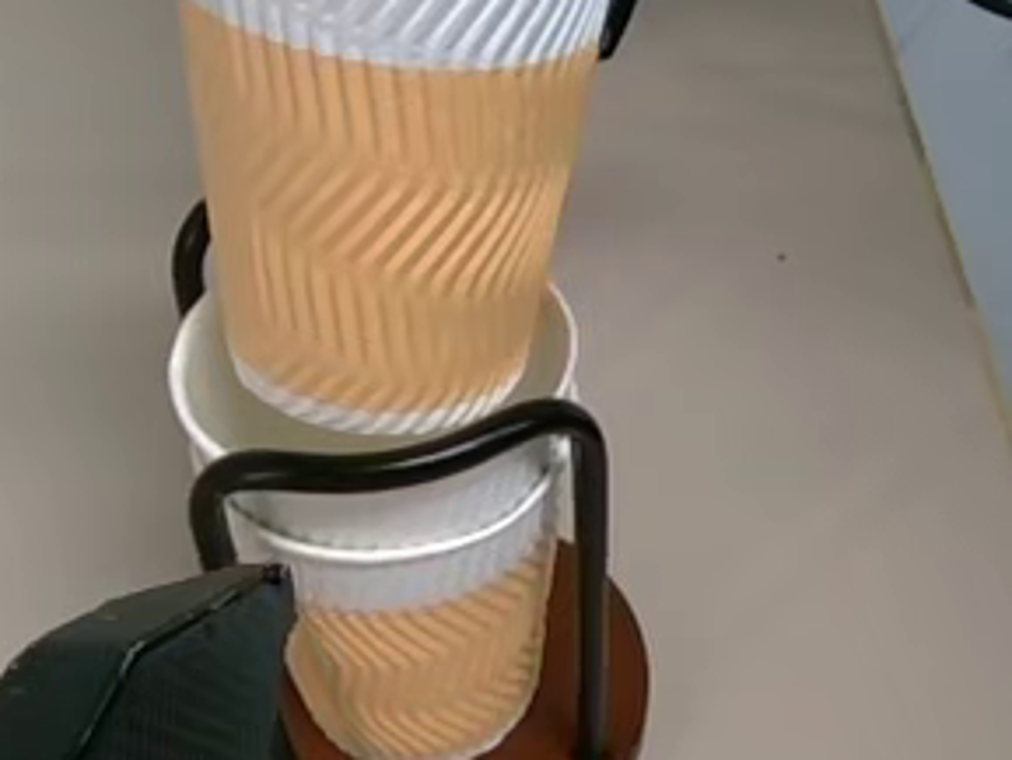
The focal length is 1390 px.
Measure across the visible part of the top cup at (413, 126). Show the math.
Actual size ≈ 5.9 cm
Edges: (191, 75), (574, 163)
Size in the image = √((574 - 191)² + (163 - 75)²) = 393 px
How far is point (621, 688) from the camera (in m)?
0.32
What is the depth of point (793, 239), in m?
0.43
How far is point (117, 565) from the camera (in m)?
0.34
